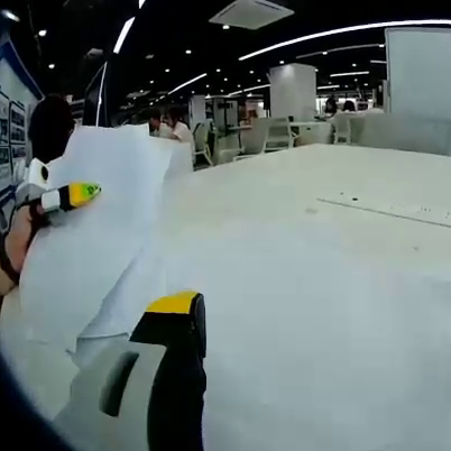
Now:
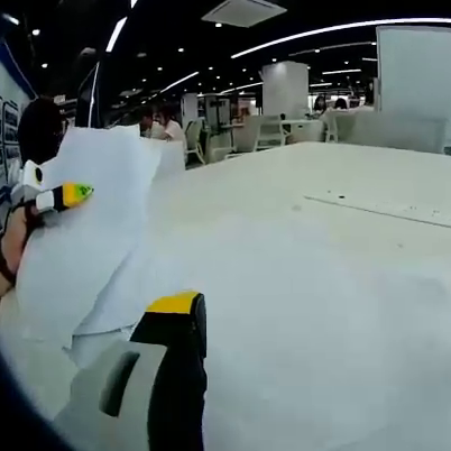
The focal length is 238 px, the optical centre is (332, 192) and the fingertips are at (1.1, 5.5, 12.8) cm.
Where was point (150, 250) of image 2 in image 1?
[159, 251]
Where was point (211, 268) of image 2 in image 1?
[221, 270]
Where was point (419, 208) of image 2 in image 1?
[432, 210]
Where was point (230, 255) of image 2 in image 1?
[241, 257]
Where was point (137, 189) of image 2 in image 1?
[146, 188]
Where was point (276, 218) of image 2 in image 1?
[286, 220]
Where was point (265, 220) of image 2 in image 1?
[277, 222]
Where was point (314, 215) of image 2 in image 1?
[325, 218]
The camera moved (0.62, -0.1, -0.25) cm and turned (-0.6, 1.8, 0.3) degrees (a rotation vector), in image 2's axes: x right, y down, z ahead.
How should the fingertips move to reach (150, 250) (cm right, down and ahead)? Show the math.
In image 1: (159, 251)
Lens distortion: too large to triangulate
Depth by eye ≈ 22.4 cm
Right of the camera ≈ -22.5 cm
Down from the camera ≈ 7.3 cm
From the fingertips = (right, down, depth) - fingertips = (-22.5, 7.3, 22.4) - (1.1, 5.5, 12.8) = (-23.6, 1.8, 9.6) cm
Between the fingers? no
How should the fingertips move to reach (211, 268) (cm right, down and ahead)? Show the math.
In image 1: (221, 270)
Lens distortion: too large to triangulate
Depth by eye ≈ 20.9 cm
Right of the camera ≈ -12.3 cm
Down from the camera ≈ 7.7 cm
From the fingertips = (right, down, depth) - fingertips = (-12.3, 7.7, 20.9) - (1.1, 5.5, 12.8) = (-13.4, 2.2, 8.1) cm
Between the fingers? no
